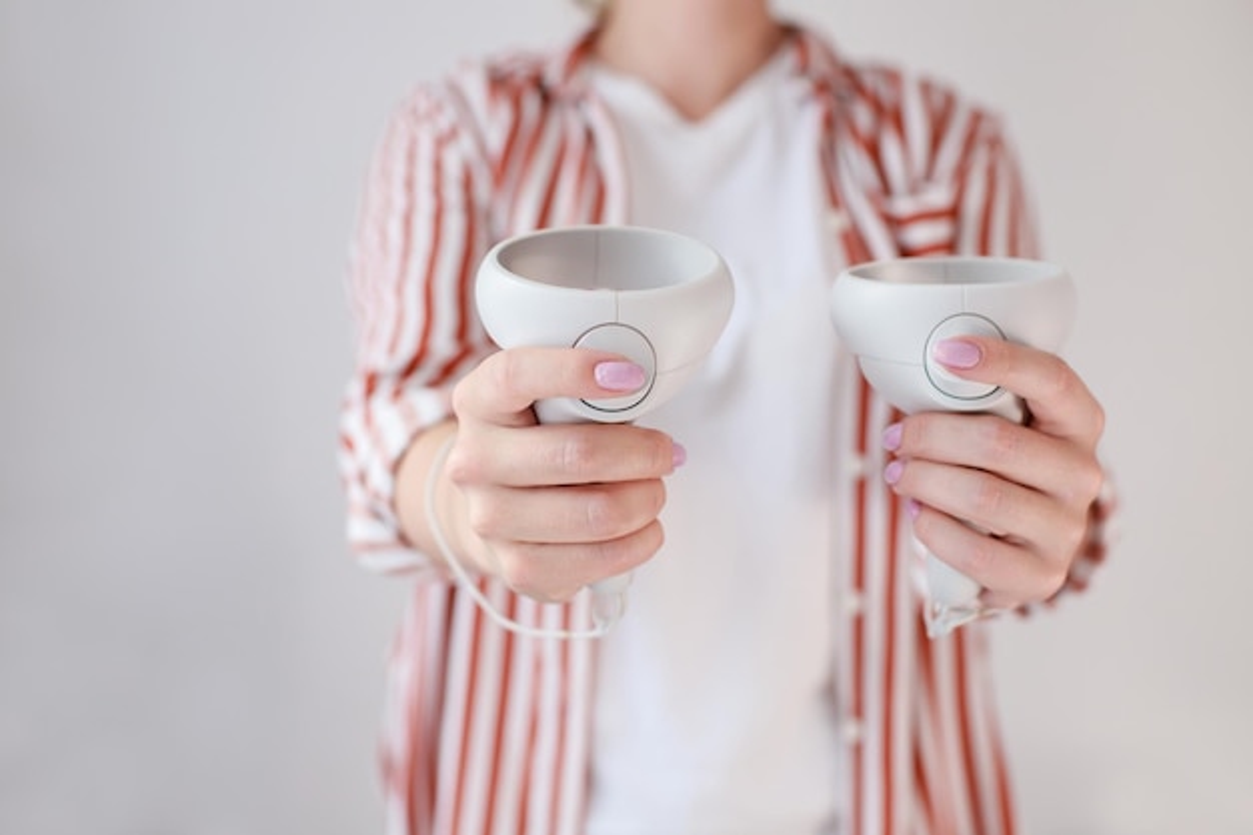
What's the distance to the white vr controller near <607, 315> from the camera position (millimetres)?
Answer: Looks like 582 millimeters.
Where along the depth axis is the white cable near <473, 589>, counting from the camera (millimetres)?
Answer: Approximately 694 millimeters.
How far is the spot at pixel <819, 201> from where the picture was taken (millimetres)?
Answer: I'd say 870 millimeters.
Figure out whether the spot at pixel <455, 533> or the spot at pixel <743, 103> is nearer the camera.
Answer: Looks like the spot at pixel <455, 533>.
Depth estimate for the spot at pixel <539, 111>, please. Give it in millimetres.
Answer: It's 890 millimeters away.
